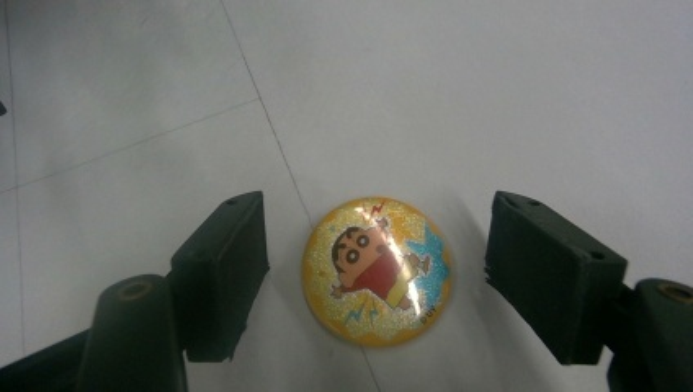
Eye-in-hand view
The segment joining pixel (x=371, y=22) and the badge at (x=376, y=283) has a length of 10.8 centimetres.
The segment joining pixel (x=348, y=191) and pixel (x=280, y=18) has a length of 8.6 centimetres.
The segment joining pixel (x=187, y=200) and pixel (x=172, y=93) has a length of 4.7 centimetres.
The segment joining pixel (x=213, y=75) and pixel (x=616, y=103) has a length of 15.1 centimetres.
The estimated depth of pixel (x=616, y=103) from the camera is 12.6 centimetres.
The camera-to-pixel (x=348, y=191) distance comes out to 11.8 centimetres.
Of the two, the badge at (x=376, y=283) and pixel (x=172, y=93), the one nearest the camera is the badge at (x=376, y=283).
